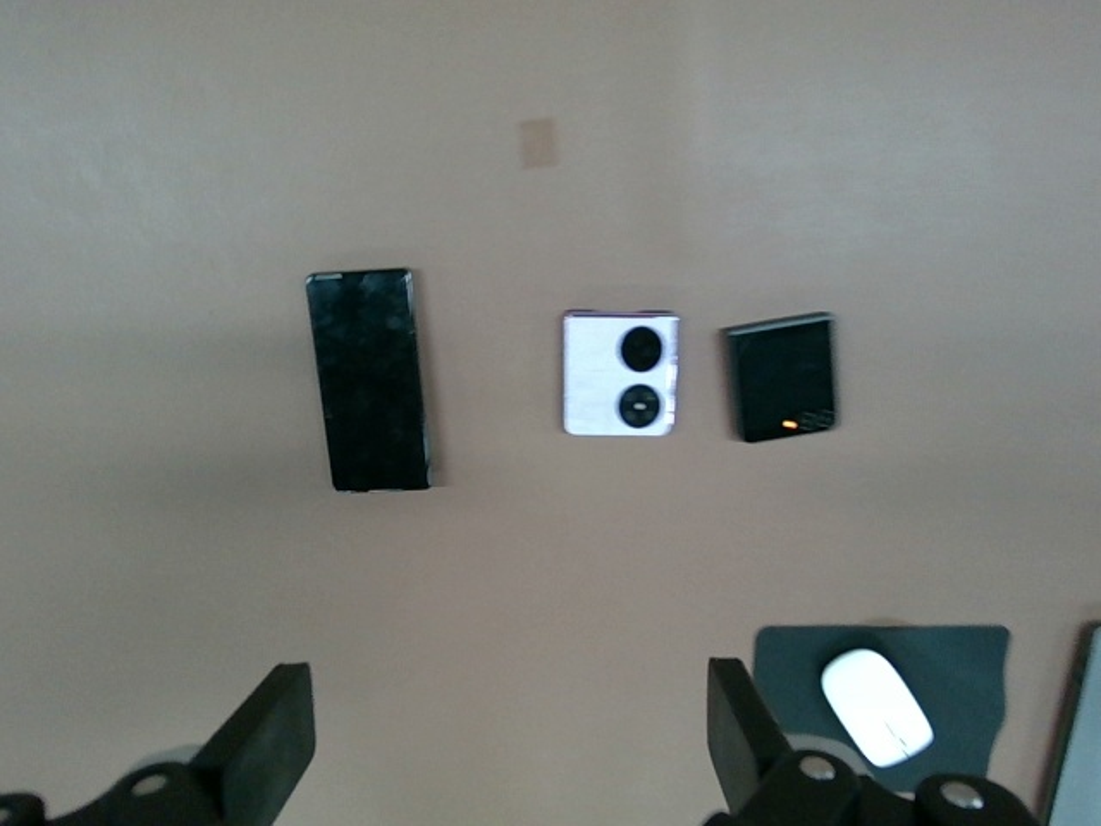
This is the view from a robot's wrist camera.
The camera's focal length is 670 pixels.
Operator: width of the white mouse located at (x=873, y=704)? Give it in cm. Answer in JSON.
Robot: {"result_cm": 5.6}
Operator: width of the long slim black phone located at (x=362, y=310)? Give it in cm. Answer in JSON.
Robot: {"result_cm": 7.1}
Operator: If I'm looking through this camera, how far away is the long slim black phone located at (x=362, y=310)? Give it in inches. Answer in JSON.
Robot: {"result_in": 17.8}
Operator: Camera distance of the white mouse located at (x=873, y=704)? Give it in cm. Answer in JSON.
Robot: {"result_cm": 51.6}
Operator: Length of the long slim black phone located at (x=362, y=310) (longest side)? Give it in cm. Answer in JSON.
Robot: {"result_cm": 15.3}
